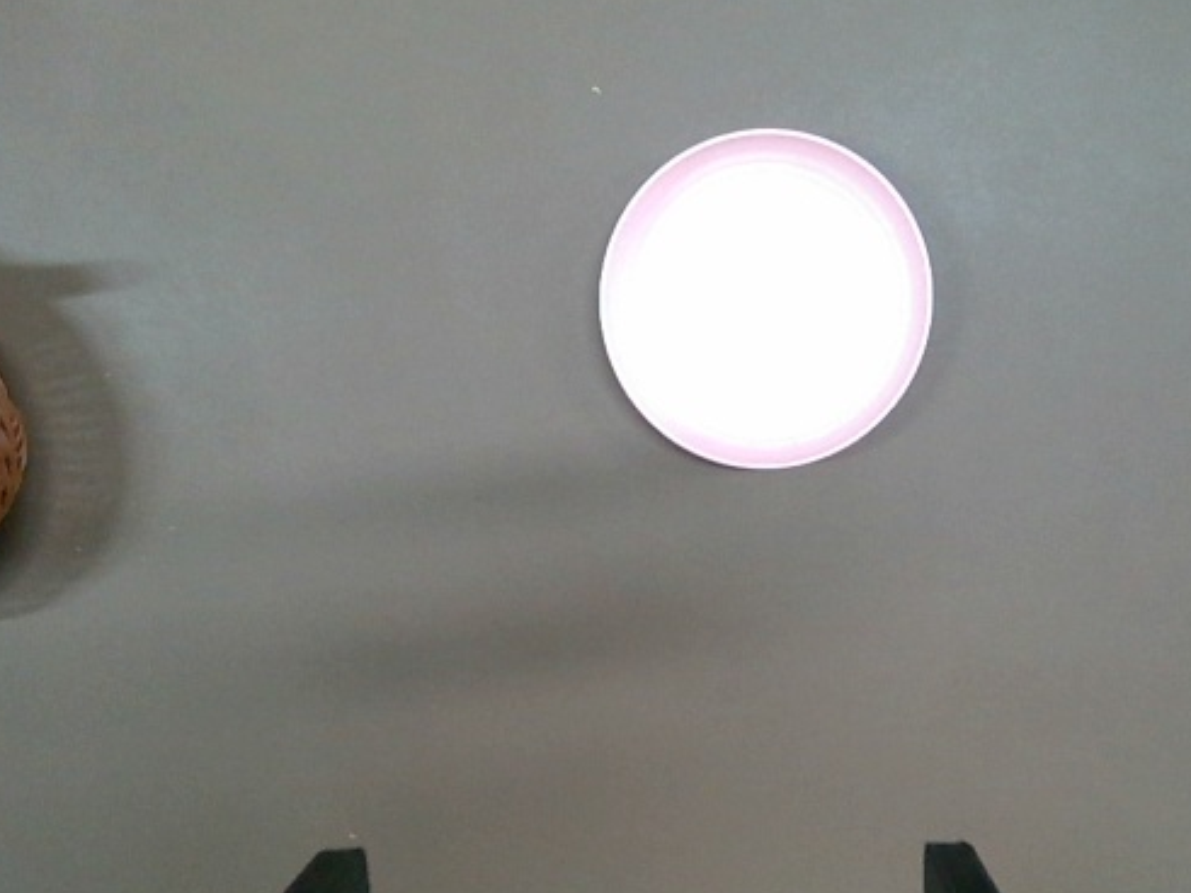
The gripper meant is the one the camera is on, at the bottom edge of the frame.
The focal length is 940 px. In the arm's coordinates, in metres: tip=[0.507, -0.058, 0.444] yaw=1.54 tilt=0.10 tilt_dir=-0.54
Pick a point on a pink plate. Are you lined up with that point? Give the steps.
Pink plate: at (765, 272)
Where the gripper would land: (719, 469)
Error right in the picture: about 0.028 m
Error up in the picture: about 0.120 m
Picture right, in the arm's axes = (cos(yaw), sin(yaw)) = (cos(1.54), sin(1.54)) = (0.031, 1.000)
Picture up, in the arm's axes = (-sin(yaw), cos(yaw)) = (-1.000, 0.031)
Move = error right * picture right + error up * picture up = 0.028 * (0.031, 1.000) + 0.120 * (-1.000, 0.031) = (-0.119, 0.032) m
Target = tip + move = (0.507, -0.058) + (-0.119, 0.032) = (0.388, -0.026) m
Length of the move = sqrt((-0.119)^2 + 0.032^2) = 0.123 m
Lined up (within 0.02 m)? 0.123 >= 0.02, so no
